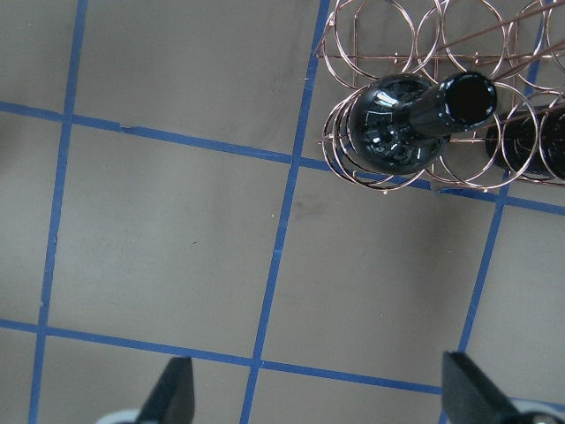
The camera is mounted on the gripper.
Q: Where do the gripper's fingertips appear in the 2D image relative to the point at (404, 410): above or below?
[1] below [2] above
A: 2
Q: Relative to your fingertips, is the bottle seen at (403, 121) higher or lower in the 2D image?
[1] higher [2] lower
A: 1
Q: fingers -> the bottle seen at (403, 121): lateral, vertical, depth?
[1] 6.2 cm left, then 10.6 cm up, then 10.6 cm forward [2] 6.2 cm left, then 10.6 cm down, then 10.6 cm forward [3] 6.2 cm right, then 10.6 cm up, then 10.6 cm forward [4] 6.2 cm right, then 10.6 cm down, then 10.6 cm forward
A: 3
